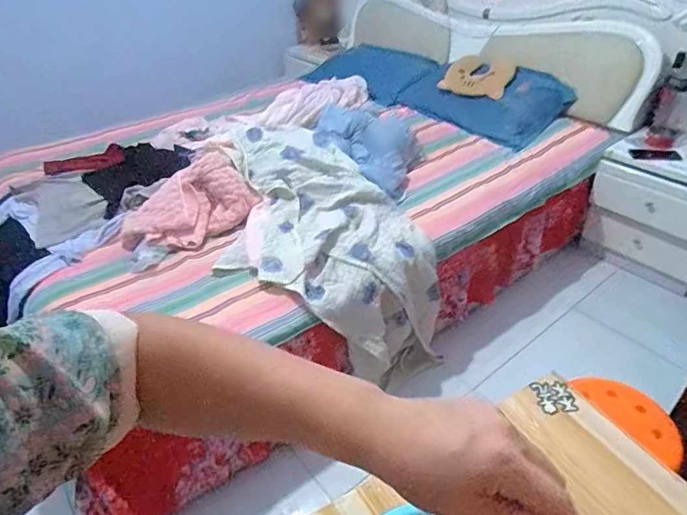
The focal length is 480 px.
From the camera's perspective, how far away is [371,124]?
71.06 inches

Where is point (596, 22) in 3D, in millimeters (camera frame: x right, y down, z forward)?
(1084, -1012, 2099)

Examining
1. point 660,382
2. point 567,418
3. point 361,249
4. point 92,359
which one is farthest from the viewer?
point 660,382

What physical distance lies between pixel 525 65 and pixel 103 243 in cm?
188.5

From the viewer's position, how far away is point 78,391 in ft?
0.896

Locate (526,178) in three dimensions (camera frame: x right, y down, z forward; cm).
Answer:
(67.1, -29.3, 180.1)

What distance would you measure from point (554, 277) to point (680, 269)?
471mm

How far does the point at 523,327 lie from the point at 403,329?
60.7cm

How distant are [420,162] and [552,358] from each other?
861mm

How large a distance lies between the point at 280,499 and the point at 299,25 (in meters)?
2.284

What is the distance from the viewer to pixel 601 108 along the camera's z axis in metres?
2.068

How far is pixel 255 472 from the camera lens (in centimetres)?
143.4

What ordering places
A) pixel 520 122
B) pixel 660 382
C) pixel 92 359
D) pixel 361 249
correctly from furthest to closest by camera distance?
pixel 520 122, pixel 660 382, pixel 361 249, pixel 92 359

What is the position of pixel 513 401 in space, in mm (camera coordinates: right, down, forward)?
(332, 281, 961)

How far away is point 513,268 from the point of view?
75.26 inches

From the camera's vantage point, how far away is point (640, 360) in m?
1.758

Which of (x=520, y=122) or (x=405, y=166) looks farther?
(x=520, y=122)

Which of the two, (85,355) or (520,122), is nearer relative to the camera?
(85,355)

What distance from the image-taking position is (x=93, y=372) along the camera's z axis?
294 mm

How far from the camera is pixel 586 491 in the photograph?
2.895 ft

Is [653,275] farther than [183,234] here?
Yes

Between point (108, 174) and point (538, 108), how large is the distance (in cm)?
178.9

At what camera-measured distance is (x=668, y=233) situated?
6.303ft
